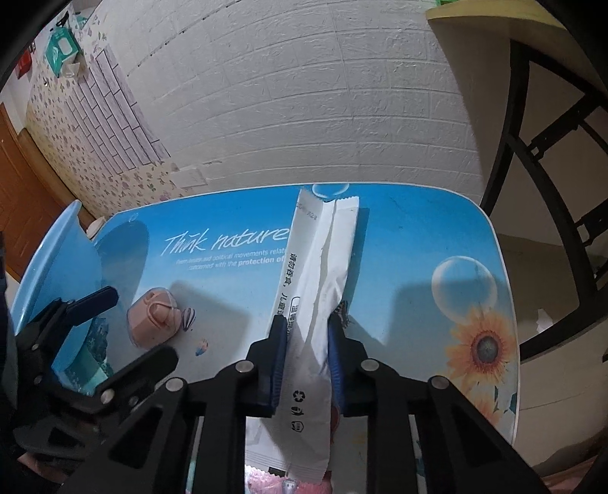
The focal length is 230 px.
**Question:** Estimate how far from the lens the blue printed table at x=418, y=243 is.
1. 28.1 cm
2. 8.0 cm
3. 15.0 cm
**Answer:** 3.

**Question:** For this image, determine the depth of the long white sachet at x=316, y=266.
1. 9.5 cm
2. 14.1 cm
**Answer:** 2.

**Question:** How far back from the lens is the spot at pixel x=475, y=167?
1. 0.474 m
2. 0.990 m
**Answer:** 1.

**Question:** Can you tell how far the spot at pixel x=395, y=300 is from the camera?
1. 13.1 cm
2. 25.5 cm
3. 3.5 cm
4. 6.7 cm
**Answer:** 1.

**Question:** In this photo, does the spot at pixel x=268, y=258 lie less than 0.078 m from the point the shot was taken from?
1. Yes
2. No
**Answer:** 2.

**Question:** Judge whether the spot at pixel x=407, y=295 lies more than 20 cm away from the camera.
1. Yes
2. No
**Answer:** 2.

